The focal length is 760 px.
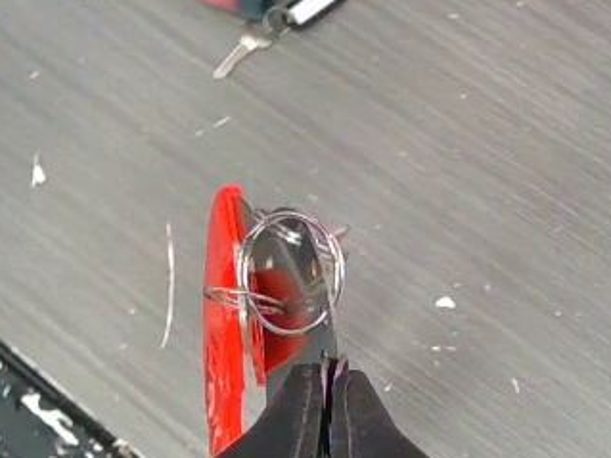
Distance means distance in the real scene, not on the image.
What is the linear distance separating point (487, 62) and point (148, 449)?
323mm

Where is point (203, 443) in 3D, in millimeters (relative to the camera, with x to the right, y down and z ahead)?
(-62, 133, 458)

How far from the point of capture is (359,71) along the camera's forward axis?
0.491m

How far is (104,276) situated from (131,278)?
1.8 centimetres

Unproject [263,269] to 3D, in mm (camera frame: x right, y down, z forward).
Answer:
(-9, 8, 155)

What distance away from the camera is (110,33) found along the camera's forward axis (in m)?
0.520

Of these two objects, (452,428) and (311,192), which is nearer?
(452,428)

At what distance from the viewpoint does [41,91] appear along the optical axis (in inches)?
20.45

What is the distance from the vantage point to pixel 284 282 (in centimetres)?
15.0

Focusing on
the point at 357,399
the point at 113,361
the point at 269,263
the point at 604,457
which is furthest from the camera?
the point at 113,361

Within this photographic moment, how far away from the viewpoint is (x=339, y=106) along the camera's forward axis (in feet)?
1.604

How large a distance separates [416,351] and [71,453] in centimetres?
22.5

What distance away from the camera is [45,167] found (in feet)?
1.669

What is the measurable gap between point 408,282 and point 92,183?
0.216 meters

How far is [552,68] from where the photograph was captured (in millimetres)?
475

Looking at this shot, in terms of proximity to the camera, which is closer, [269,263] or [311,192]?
[269,263]

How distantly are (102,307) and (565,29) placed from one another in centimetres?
34.3

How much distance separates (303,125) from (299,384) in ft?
1.217

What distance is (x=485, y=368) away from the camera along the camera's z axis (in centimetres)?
44.4

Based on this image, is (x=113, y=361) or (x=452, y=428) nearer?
(x=452, y=428)

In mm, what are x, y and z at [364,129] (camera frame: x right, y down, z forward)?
(38, -62, 484)

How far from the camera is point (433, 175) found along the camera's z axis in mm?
472

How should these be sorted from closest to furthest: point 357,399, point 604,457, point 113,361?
point 357,399 → point 604,457 → point 113,361
